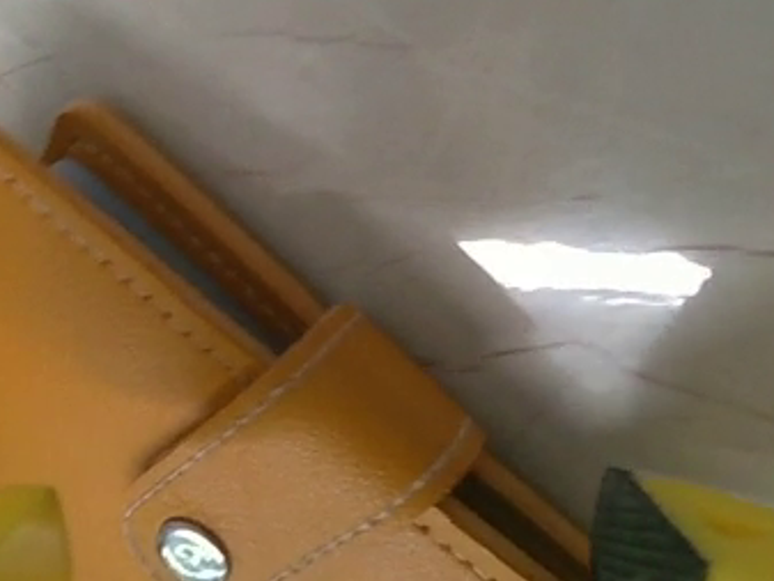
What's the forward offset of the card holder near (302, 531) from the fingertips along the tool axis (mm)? Roughly 6 mm.
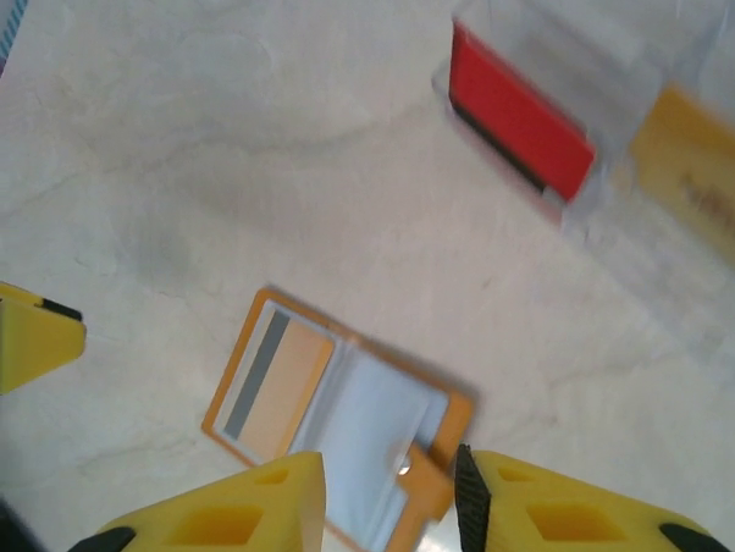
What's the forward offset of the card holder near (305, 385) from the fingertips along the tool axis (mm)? Roughly 162 mm.
